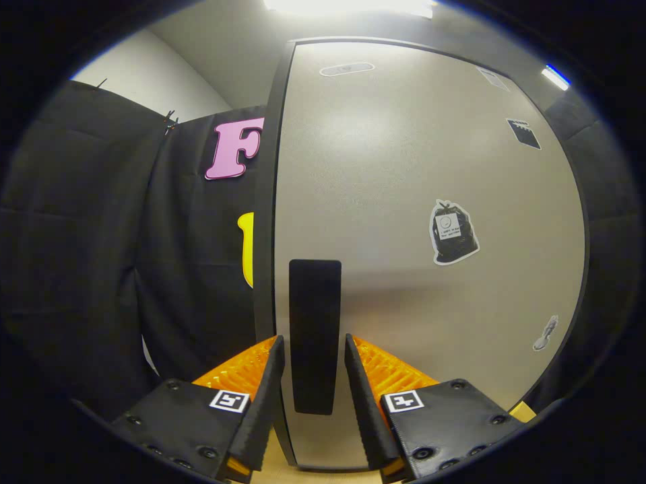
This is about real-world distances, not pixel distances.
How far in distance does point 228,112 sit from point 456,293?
4.137 ft

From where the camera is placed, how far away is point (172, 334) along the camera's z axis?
30.15 inches

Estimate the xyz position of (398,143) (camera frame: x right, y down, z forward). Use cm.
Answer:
(6.3, -9.3, 15.4)

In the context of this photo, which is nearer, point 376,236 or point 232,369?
point 232,369

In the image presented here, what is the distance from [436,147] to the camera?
0.15m

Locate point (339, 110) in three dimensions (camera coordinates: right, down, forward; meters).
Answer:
(0.017, -0.138, 0.163)

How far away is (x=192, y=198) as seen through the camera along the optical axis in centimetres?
81.2

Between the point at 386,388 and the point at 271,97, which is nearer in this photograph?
the point at 386,388

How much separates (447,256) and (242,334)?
85.5 cm

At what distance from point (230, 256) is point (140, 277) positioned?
21.47 inches

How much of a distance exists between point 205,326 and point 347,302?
0.90 meters

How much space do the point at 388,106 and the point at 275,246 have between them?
17.8 centimetres

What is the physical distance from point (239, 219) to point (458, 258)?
0.79m

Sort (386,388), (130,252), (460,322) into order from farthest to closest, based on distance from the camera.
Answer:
(130,252) → (460,322) → (386,388)

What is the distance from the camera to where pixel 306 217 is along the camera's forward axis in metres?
0.16

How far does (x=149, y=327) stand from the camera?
2.396 feet

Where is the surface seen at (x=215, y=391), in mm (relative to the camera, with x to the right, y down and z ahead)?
(-42, 68, 58)

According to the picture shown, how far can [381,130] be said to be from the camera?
15.7 centimetres

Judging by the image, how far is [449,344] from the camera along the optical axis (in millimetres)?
138

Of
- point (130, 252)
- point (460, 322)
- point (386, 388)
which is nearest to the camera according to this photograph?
point (386, 388)

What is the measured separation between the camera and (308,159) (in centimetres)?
16.3

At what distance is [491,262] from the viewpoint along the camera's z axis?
13.8cm

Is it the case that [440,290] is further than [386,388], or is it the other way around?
[440,290]
